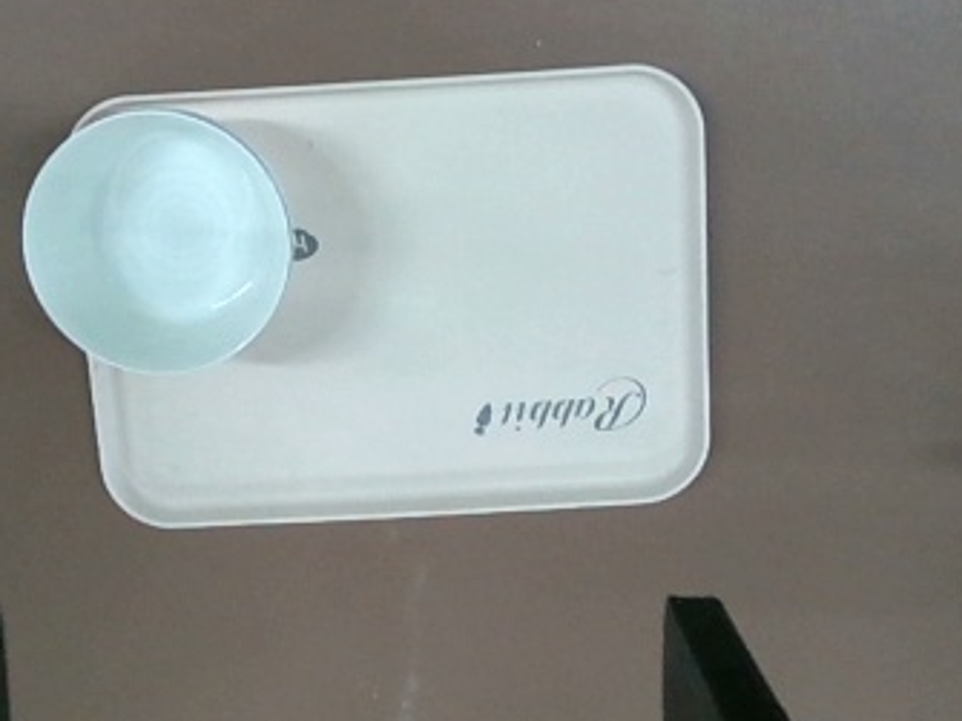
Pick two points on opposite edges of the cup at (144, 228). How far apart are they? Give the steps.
Real size ≈ 12.2 cm
Edge pixels: (61, 145), (253, 338)
Size in pixels = √((253 - 61)² + (338 - 145)²) = 272 px
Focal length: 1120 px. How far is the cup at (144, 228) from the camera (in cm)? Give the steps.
Distance from the camera = focal length · real size / size in pixels = 1120 · 12.2 / 272 = 50.2 cm
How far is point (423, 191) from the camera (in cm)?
54.5
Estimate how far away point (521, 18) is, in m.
0.531
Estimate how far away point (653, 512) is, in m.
0.572
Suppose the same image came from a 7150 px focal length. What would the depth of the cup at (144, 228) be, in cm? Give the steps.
Distance from the camera = focal length · real size / size in pixels = 7150 · 12.2 / 272 = 320.7 cm
